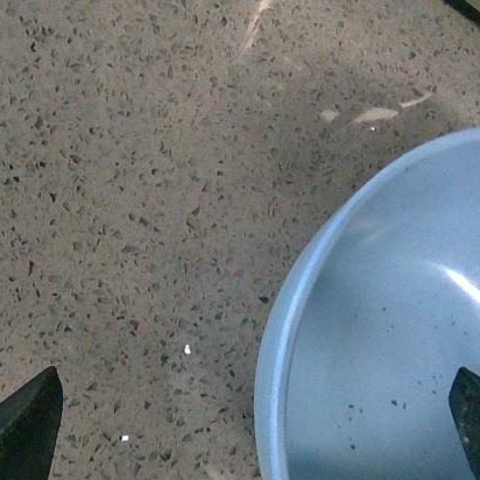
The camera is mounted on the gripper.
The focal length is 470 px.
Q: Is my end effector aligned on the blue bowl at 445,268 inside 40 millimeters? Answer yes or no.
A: No.
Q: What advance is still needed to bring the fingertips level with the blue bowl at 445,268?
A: Close to 6.0 centimeters.
